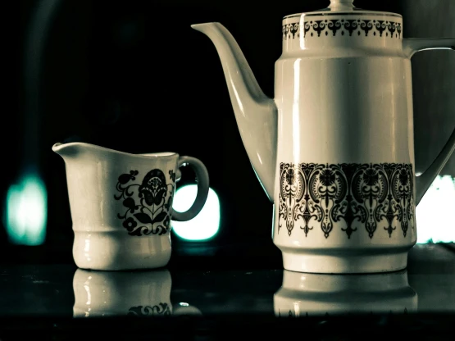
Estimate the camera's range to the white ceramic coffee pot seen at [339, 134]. roughly 35.5 inches
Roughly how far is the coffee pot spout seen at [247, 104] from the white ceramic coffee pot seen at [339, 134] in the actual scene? roughly 3.5 inches
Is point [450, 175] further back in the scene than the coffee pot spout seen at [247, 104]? yes
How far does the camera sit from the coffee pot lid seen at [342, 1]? roughly 37.0 inches
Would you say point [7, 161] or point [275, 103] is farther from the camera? point [7, 161]
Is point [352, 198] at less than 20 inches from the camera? no
